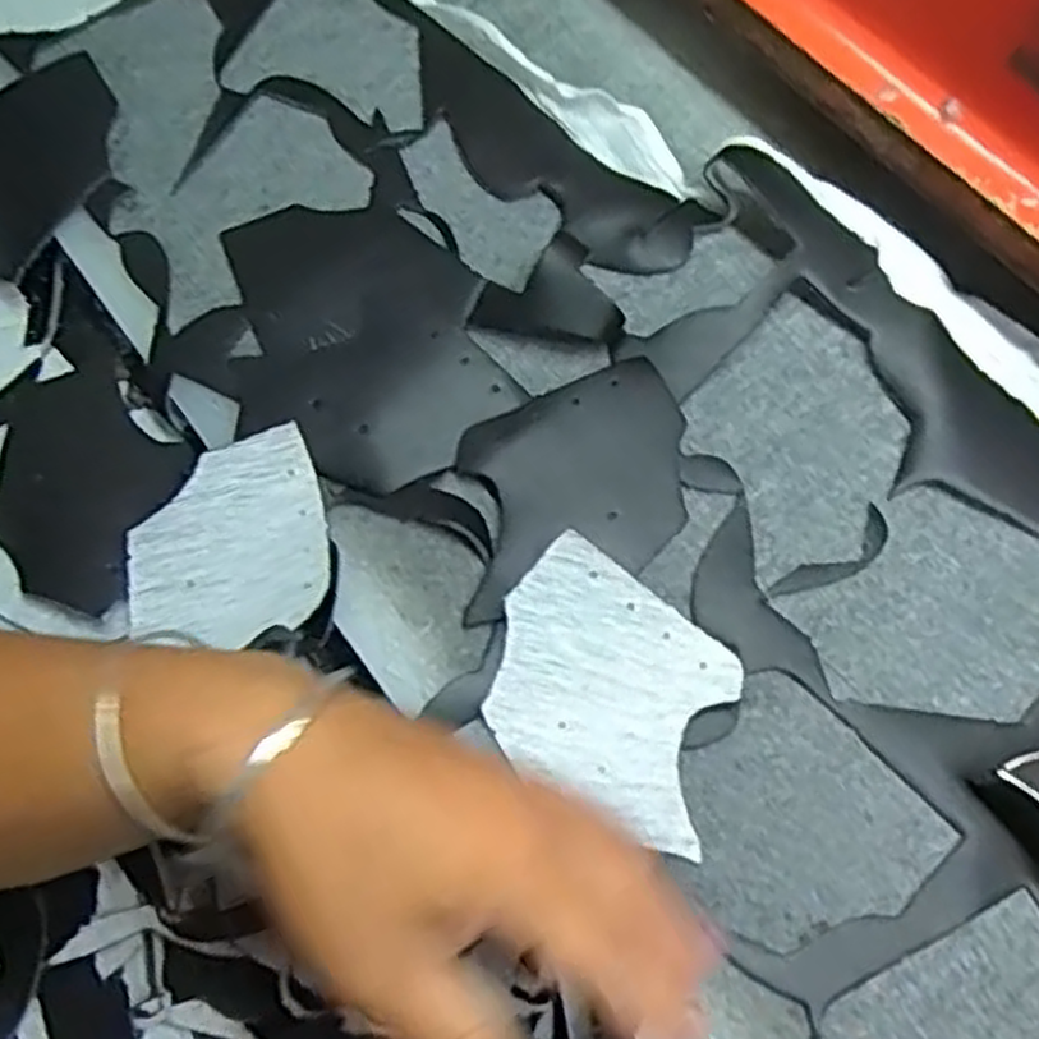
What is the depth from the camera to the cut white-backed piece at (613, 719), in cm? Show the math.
Edges: (567, 533), (698, 862)
Physical span parallel to the image plane ≈ 14.3 cm
Apparent span = √((698 − 567)² + (862 − 533)²) = 354 px
Focal length ≈ 990 px
Depth = focal length × physical span / apparent span = 990 × 14.3 / 354 = 40.0 cm
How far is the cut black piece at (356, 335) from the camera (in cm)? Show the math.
Edges: (241, 393), (528, 395)
Physical span parallel to the image plane ≈ 13.8 cm
Apparent span = √((528 − 241)² + (395 − 393)²) = 287 px
Depth = focal length × physical span / apparent span = 990 × 13.8 / 287 = 47.6 cm
